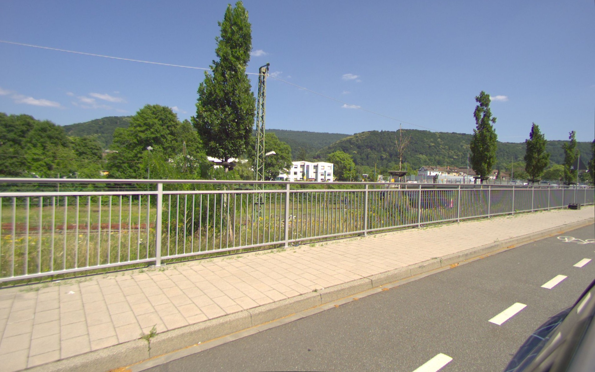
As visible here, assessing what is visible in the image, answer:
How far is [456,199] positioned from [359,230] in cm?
484

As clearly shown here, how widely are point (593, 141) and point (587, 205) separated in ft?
44.4

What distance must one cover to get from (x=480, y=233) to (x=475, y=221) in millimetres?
2721

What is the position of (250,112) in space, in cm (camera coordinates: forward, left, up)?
(755, 106, 165)

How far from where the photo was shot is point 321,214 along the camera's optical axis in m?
6.80

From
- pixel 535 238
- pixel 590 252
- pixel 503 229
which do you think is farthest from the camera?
pixel 503 229

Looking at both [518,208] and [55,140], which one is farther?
[55,140]

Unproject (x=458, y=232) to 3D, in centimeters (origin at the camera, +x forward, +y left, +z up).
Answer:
(844, -454, -132)

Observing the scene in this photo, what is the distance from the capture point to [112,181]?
437cm

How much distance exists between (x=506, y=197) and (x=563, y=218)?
7.05ft

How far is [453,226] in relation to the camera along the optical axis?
9.37 meters

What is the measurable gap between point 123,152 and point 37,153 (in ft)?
54.4

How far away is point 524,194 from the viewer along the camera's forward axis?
46.4 ft

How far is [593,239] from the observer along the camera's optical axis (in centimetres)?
858

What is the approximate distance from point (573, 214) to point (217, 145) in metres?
16.0

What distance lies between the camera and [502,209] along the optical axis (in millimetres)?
12784

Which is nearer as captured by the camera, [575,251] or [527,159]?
[575,251]

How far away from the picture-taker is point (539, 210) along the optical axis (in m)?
15.6

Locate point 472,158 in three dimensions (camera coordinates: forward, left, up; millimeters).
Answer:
(16230, -9431, 1197)

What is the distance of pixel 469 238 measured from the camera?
755cm

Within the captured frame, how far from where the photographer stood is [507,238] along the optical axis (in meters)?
7.80

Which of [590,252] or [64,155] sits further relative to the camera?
[64,155]

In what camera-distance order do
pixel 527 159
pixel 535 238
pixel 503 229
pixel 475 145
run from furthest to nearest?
pixel 527 159 > pixel 475 145 > pixel 503 229 > pixel 535 238
